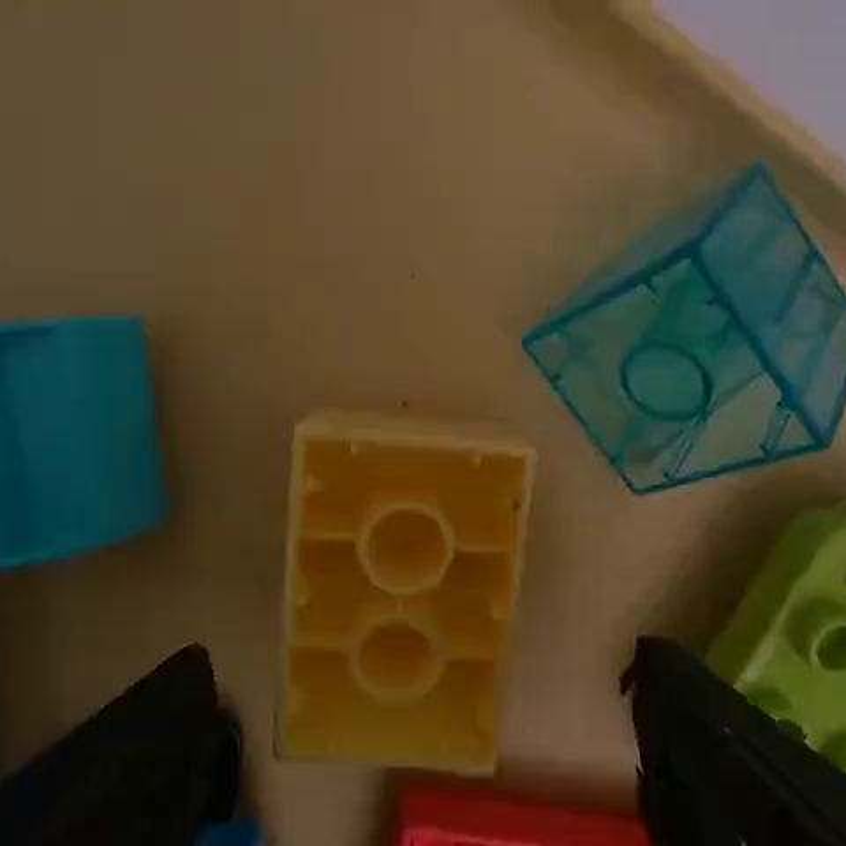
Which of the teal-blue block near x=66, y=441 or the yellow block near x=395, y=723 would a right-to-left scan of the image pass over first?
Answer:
The yellow block
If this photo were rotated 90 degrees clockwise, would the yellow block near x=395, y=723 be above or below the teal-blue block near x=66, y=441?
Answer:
Below
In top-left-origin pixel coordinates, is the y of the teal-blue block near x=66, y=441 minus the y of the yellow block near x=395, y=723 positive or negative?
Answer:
Negative
